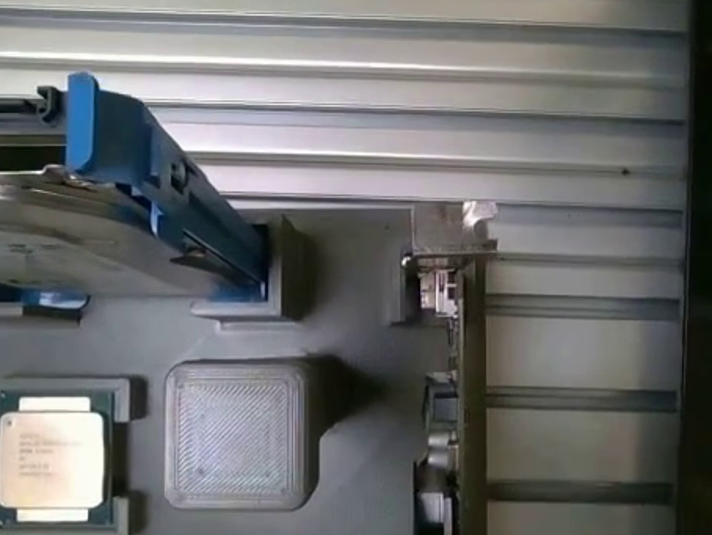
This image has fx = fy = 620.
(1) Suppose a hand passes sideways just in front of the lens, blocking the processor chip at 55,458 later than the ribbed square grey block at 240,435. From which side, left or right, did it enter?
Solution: right
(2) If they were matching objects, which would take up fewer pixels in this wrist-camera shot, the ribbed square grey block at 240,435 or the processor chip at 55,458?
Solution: the processor chip
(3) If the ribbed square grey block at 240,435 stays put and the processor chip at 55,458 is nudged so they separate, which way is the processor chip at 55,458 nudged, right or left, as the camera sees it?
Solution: left
